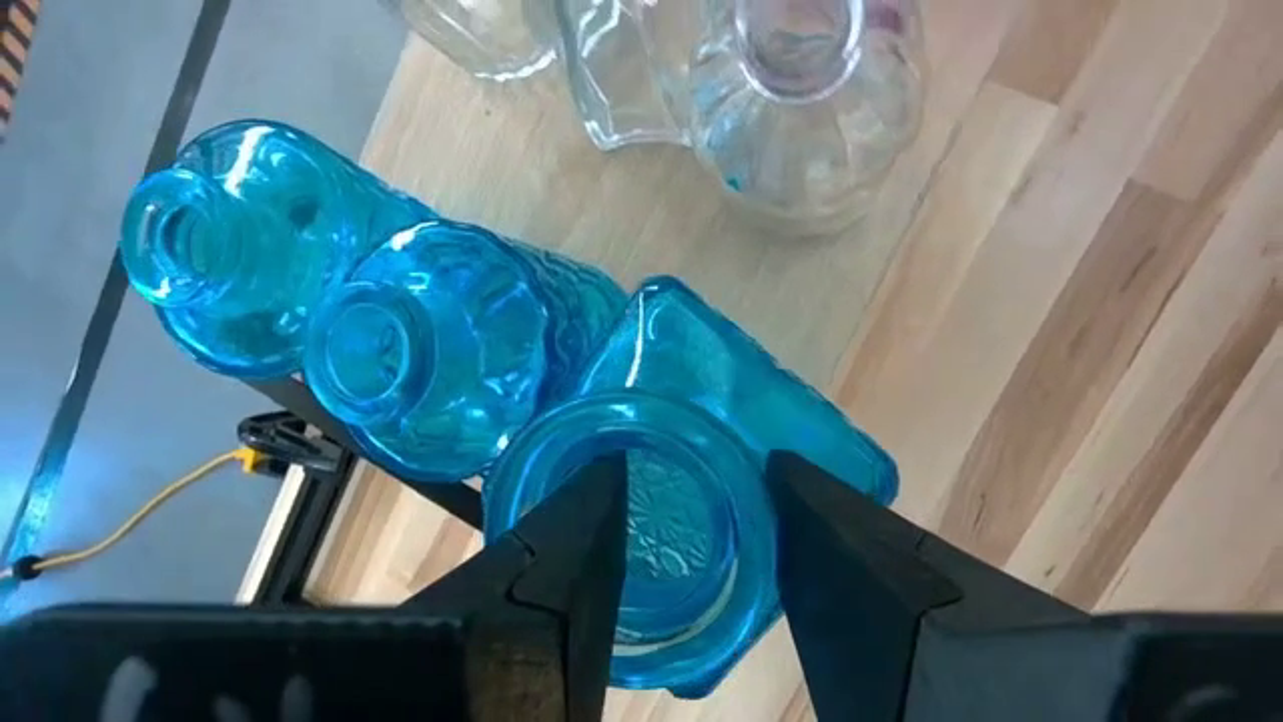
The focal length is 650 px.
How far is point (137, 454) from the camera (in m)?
1.555
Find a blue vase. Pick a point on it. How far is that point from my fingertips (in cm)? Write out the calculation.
Where the fingertips would meet: at (706, 480), depth ≈ 11.0 cm
Blue vase: at (251, 223), depth ≈ 15.5 cm
Forward = object depth - fingertip depth = 15.5 - 11.0 = 4.5 cm
Right of the fingertips ≈ -10.5 cm
Down from the fingertips ≈ -5.4 cm
Straight-line distance = sqrt(forward^2 + right^2 + down^2) = sqrt(4.5^2 + (-10.5)^2 + (-5.4)^2) = 12.6 cm
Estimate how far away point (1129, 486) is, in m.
0.315
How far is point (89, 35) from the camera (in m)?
1.557
